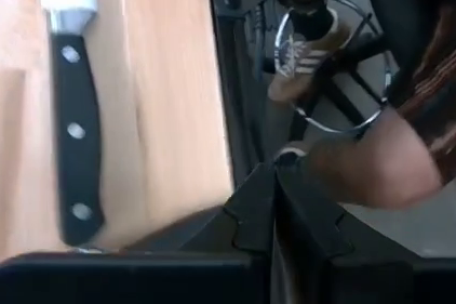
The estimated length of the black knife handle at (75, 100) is 9.6 centimetres.
